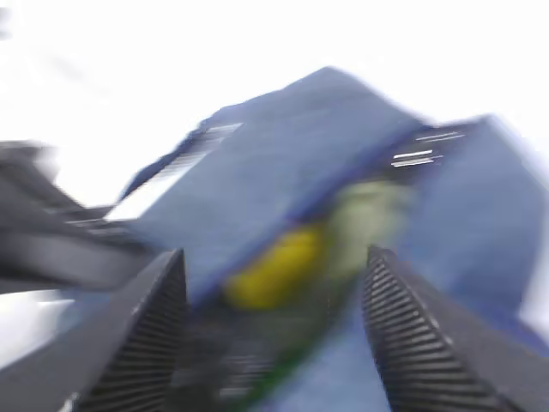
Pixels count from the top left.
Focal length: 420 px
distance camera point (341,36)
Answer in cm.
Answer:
41.3 cm
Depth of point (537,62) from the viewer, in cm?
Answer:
28.6 cm
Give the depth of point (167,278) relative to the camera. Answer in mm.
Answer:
102 mm
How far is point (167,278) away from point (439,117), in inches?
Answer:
10.8 in
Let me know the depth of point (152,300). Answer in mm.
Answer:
91 mm
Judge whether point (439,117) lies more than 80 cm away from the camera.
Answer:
no
